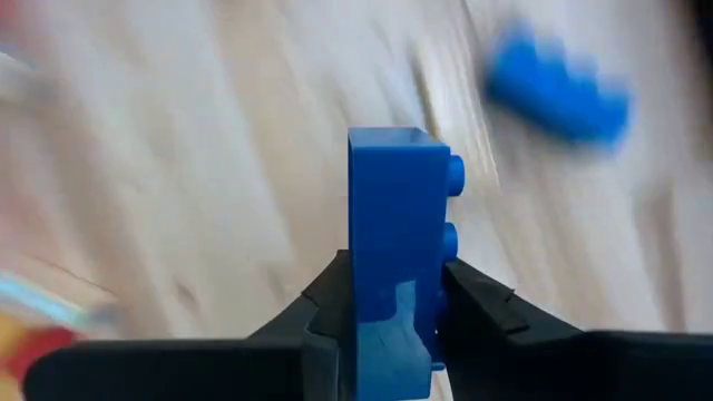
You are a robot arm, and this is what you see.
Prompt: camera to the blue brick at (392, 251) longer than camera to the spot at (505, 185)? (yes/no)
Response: no

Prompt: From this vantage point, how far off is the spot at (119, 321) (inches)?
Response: approximately 8.7 in

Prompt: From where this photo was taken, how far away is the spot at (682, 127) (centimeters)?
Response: approximately 18.1 cm

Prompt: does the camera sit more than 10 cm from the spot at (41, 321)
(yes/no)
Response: yes

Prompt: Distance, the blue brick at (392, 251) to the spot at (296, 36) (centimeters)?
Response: approximately 15.8 cm

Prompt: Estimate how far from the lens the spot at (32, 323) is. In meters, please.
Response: approximately 0.228 m

